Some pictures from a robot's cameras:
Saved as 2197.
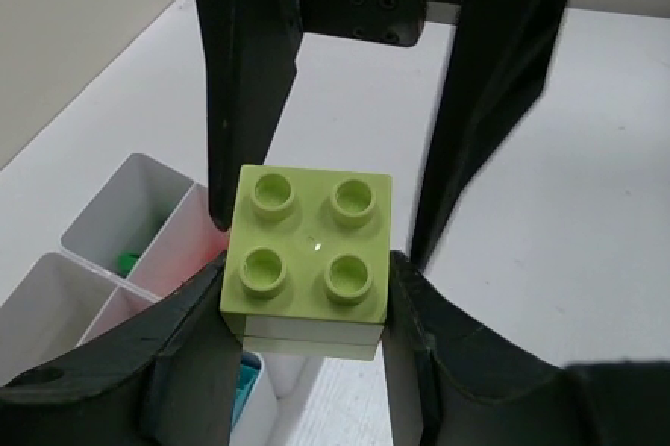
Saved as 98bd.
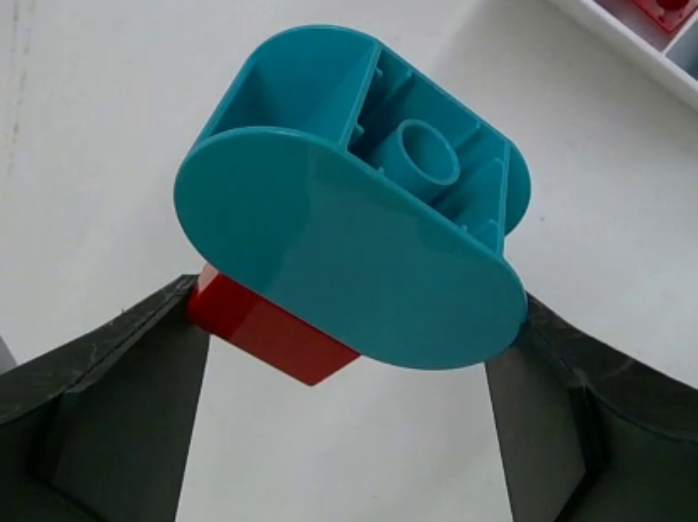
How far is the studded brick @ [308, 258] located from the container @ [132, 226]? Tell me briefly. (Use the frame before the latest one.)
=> Around 366 millimeters.
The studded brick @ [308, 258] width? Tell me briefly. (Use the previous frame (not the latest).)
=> Probably around 31 millimeters.
